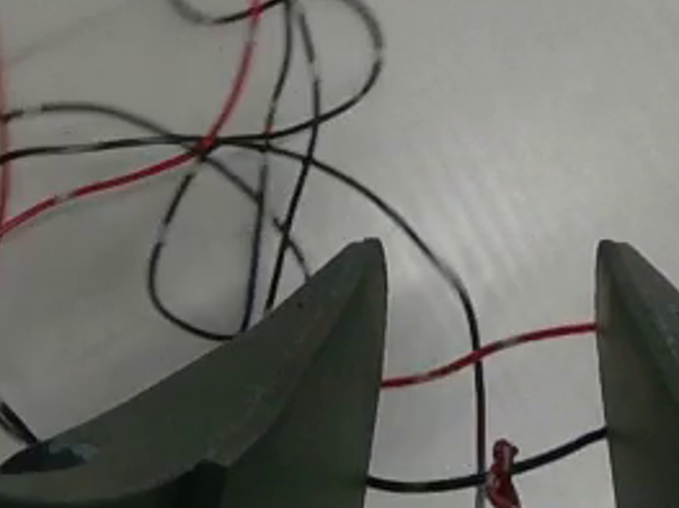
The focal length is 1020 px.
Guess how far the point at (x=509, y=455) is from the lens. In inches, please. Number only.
8.4

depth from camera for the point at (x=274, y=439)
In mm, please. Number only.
84

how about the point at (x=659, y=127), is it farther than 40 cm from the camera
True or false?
False

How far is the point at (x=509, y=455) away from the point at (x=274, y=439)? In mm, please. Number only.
137

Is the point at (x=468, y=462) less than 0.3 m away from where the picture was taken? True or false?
True

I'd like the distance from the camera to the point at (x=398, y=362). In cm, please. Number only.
21.3

